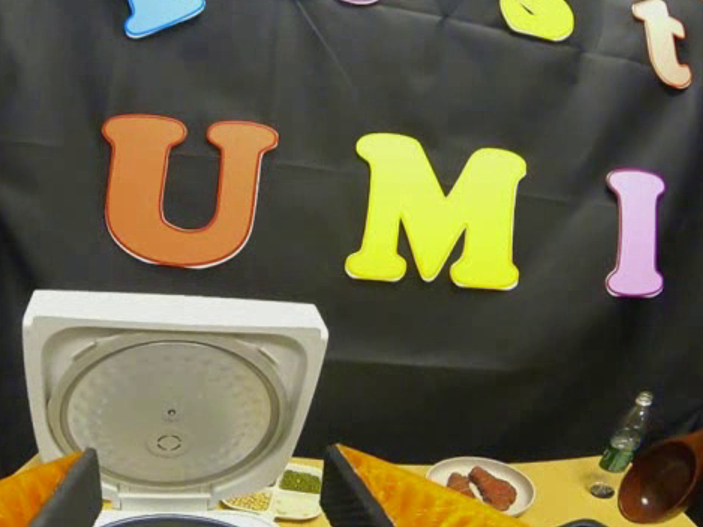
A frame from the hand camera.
From where this photo was taken, how far away is the small divided dish at (x=285, y=490)? Give it in centimetres. No need to be exact. From the viewpoint of this photo, the small divided dish at (x=285, y=490) is 62 centimetres away.
In three-dimensional space, how far apart are pixel (x=546, y=165) and pixel (x=510, y=482)? Give it in centimetres. No need to be exact. The actual distance between pixel (x=546, y=165) and pixel (x=510, y=482) is close to 63 centimetres.
Pixel (x=546, y=165) — depth? Give it in centimetres. No need to be exact. Pixel (x=546, y=165) has a depth from the camera of 85 centimetres.
Is the separation between pixel (x=294, y=166) and the camera under 200 centimetres? Yes.
Give the depth of pixel (x=451, y=387) relative to the camera. Give it in centimetres. No need to be exact. The camera is separated from pixel (x=451, y=387) by 86 centimetres.
Pixel (x=194, y=301) — depth? Give it in centimetres. No need to be exact. Judging by eye, pixel (x=194, y=301) is 33 centimetres from the camera.
Pixel (x=245, y=500) — depth? Give it in centimetres. No need to be exact. Seen from the camera, pixel (x=245, y=500) lies at a depth of 58 centimetres.
Tell me how far into the scene pixel (x=510, y=482) sits, measured from the camera. Give it in centimetres. No need to be exact. Pixel (x=510, y=482) is at a depth of 69 centimetres.
